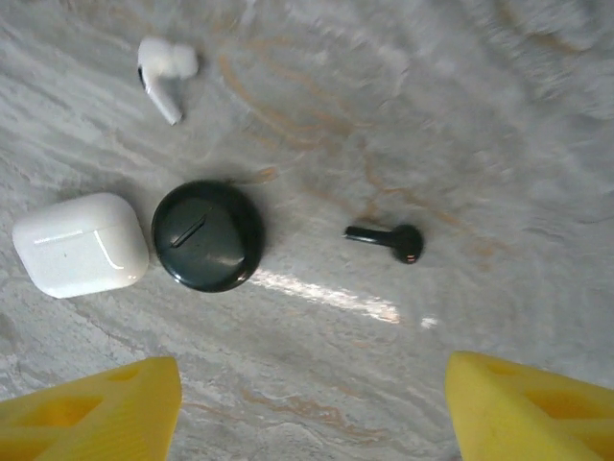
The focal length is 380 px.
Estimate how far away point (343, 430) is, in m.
0.194
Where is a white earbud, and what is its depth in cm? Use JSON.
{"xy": [163, 72], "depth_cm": 14.6}
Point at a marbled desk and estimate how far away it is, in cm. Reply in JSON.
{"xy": [432, 115], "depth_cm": 14.6}
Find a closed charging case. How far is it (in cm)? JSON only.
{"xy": [82, 244], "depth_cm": 16.3}
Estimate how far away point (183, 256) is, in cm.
15.7
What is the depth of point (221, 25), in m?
0.149
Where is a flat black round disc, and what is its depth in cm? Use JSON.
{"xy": [207, 235], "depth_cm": 15.4}
